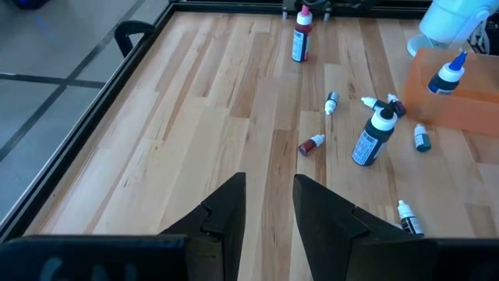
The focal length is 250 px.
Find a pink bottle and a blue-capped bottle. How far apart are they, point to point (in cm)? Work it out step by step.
Pink bottle: at (304, 19), depth ≈ 46.9 cm
Blue-capped bottle: at (444, 82), depth ≈ 36.4 cm
Difference across the image ≈ 23.2 cm
Depth difference = 46.9 − 36.4 = 10.5 cm
Total distance = √(difference across the image² + depth difference²) = √(23.2² + 10.5²) = 25.5 cm
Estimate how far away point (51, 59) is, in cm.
199.6
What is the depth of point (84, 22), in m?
2.349
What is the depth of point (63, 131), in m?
1.518
